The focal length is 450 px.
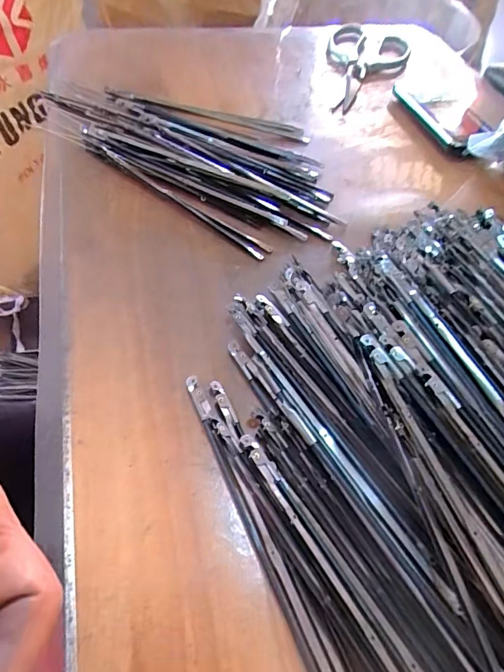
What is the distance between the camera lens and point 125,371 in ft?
0.845

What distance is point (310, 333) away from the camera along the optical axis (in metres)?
0.264

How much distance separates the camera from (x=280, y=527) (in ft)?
0.677

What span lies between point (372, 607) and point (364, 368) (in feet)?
0.370

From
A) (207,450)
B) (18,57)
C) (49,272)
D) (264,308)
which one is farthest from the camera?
(18,57)

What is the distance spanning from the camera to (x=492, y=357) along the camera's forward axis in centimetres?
23.1

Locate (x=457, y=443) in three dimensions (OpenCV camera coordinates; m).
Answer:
(0.099, 0.052, 0.214)

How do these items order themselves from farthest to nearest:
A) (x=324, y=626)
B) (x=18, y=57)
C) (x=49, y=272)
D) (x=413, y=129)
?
(x=18, y=57)
(x=413, y=129)
(x=49, y=272)
(x=324, y=626)

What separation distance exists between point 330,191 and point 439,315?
17.8cm

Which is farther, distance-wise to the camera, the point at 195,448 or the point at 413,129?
the point at 413,129

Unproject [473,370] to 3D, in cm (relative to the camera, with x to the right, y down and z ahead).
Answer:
(11.3, 1.8, 22.8)

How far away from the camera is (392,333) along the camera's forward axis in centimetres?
24.5

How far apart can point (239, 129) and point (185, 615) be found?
38.5 cm

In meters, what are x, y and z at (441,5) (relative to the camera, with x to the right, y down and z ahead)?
(0.328, -0.573, 0.773)

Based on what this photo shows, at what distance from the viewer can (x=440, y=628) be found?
0.186 m

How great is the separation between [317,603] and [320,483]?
51mm

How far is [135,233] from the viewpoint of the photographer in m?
0.327

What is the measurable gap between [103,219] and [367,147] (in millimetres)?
253

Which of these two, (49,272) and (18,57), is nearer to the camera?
(49,272)

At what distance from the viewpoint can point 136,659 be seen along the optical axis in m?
0.179

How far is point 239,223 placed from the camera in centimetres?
34.0

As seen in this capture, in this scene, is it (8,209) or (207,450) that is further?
(8,209)

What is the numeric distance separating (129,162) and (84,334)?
0.551 feet
